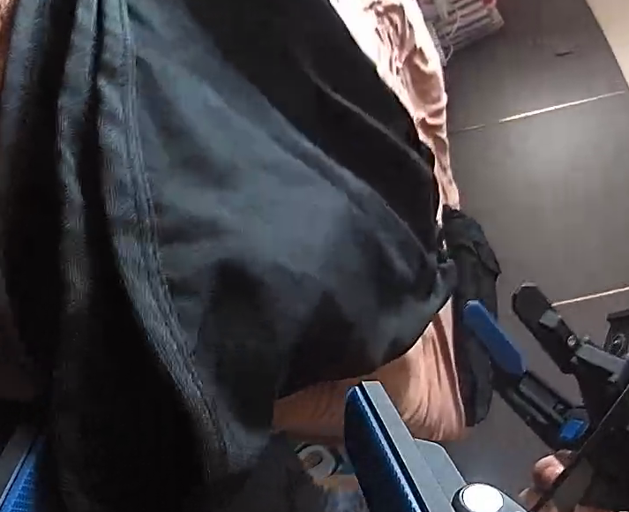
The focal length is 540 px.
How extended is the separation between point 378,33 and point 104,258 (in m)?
0.688

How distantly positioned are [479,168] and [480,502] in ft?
6.319

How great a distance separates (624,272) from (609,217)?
0.192m

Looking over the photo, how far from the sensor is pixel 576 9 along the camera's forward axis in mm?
1897

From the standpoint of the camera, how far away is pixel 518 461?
5.047 feet

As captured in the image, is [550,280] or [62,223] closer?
[62,223]

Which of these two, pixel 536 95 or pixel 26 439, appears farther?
pixel 536 95

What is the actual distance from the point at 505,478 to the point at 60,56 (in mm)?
1738

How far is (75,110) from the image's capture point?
111 millimetres

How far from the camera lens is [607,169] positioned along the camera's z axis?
5.558 ft

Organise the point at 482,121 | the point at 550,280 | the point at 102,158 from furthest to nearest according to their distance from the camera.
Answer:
the point at 482,121 → the point at 550,280 → the point at 102,158

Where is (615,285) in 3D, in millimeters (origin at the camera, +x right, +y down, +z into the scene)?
(994, 96, 1583)

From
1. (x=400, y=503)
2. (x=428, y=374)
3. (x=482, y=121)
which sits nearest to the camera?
(x=400, y=503)

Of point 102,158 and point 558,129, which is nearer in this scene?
point 102,158

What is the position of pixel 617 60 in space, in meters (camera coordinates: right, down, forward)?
(1.218, -0.731, 1.792)

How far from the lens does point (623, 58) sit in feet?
5.877

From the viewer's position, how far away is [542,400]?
28.8 cm

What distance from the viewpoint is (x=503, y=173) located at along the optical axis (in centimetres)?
184.5

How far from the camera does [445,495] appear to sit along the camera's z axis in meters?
0.086

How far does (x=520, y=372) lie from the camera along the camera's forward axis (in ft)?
1.013

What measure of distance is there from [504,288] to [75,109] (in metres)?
1.767

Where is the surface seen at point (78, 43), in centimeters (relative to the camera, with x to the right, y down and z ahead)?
(-5.5, -5.1, 11.4)

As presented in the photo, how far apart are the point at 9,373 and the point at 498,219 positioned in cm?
185.2
